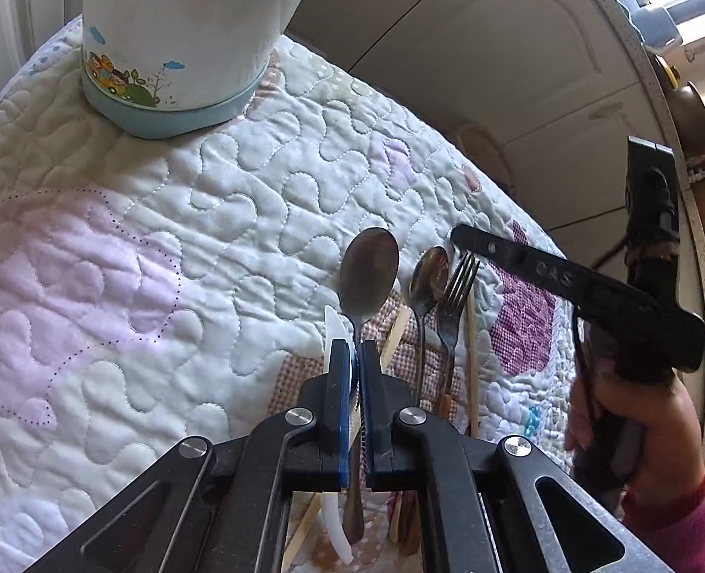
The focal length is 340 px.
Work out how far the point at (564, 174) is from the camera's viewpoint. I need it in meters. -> Depth: 0.854 m.
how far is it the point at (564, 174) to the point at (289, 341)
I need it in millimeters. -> It's about 1042 mm.
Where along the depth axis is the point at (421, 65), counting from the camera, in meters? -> 0.673 m from the camera.
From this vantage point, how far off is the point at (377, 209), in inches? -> The camera is 7.8 in from the point at (377, 209).
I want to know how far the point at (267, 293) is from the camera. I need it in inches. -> About 6.2 in.
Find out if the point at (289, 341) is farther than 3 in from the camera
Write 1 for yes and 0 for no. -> 1
